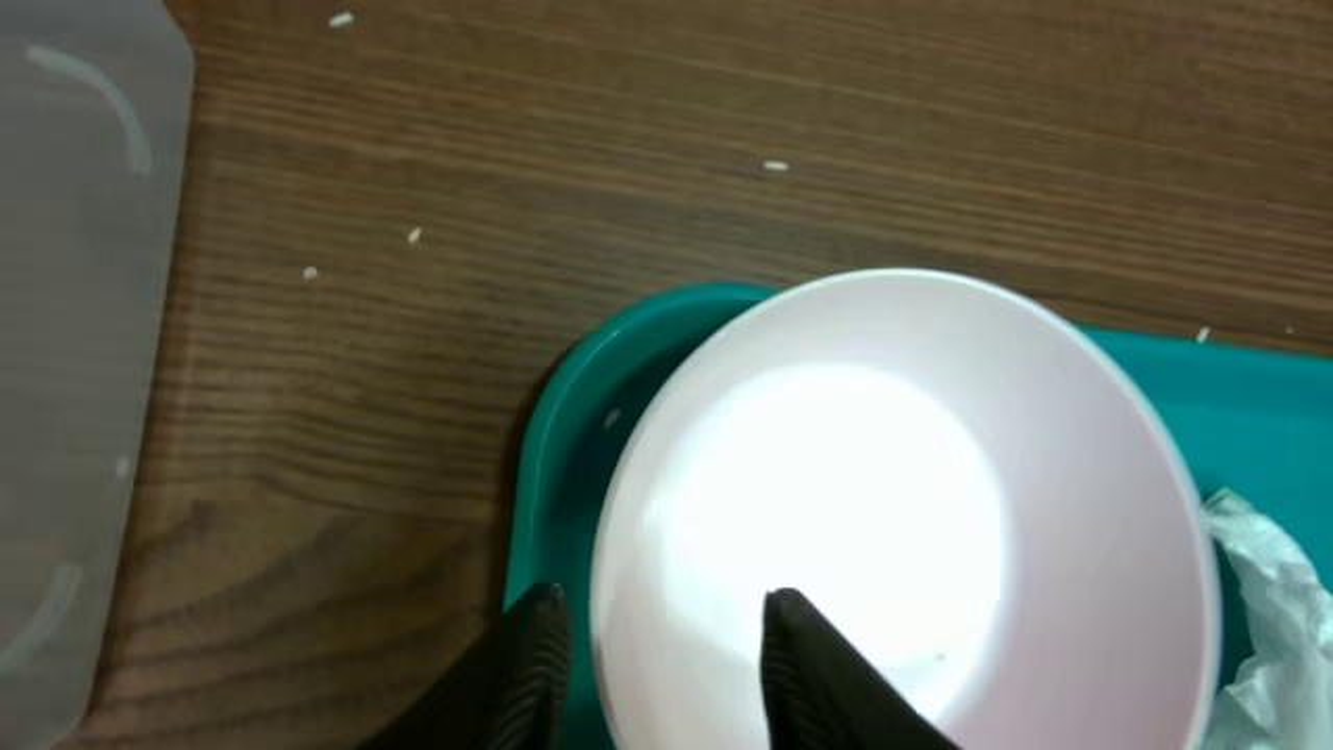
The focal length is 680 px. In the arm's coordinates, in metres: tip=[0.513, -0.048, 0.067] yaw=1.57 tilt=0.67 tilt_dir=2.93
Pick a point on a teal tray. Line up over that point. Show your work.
Teal tray: pixel (1242, 398)
Where the gripper would land: (626, 581)
Gap right in the image ≈ 0.178 m
Gap up in the image ≈ 0.047 m
Image right, in the arm's axes = (cos(yaw), sin(yaw)) = (cos(1.57), sin(1.57)) = (0.001, 1.000)
Image up, in the arm's axes = (-sin(yaw), cos(yaw)) = (-1.000, 0.001)
Move = gap right * image right + gap up * image up = 0.178 * (0.001, 1.000) + 0.047 * (-1.000, 0.001) = (-0.047, 0.178) m
New position = tip + move = (0.513, -0.048) + (-0.047, 0.178) = (0.466, 0.130) m
Length of the move = sqrt((-0.047)^2 + 0.178^2) = 0.184 m
Lined up before moving (within 0.02 m)? 0.184 >= 0.02, so no
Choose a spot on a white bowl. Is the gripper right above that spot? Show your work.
White bowl: pixel (904, 457)
Where the gripper would land: (626, 581)
Gap right in the image ≈ 0.068 m
Gap up in the image ≈ 0.028 m
Image right, in the arm's axes = (cos(yaw), sin(yaw)) = (cos(1.57), sin(1.57)) = (0.001, 1.000)
Image up, in the arm's axes = (-sin(yaw), cos(yaw)) = (-1.000, 0.001)
Move = gap right * image right + gap up * image up = 0.068 * (0.001, 1.000) + 0.028 * (-1.000, 0.001) = (-0.028, 0.068) m
New position = tip + move = (0.513, -0.048) + (-0.028, 0.068) = (0.485, 0.020) m
Length of the move = sqrt((-0.028)^2 + 0.068^2) = 0.074 m
Lined up (within 0.02 m)? 0.074 >= 0.02, so no
